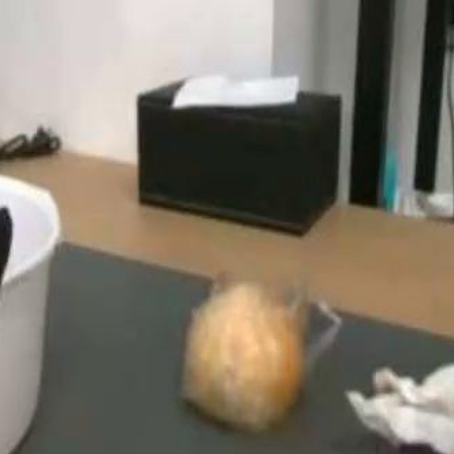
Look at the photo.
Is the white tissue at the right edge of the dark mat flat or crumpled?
Crumpled

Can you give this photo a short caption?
Desk with tissue box and bagged round item

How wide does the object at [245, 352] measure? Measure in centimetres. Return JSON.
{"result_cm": 7.5}

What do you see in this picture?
A round, light-brown item in clear plastic sits on a dark mat on a wooden desk, with a white container on the left, a crumpled white tissue on the right and a black tissue box behind.

